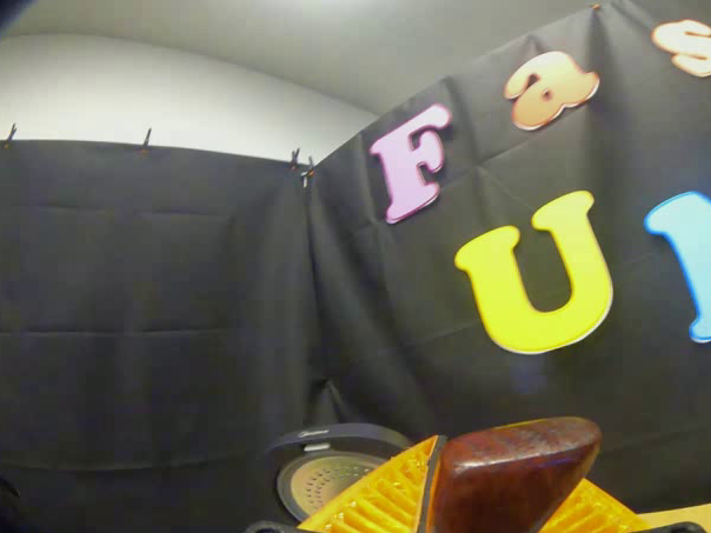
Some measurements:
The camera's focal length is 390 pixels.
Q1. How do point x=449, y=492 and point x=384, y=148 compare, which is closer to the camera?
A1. Point x=449, y=492 is closest.

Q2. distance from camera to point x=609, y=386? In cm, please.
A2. Approximately 54.2 centimetres.

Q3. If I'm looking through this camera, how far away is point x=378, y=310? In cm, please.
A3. It's roughly 98.3 centimetres from the lens.

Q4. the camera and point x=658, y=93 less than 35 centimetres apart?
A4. no

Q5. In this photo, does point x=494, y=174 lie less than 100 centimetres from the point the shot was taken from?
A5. yes

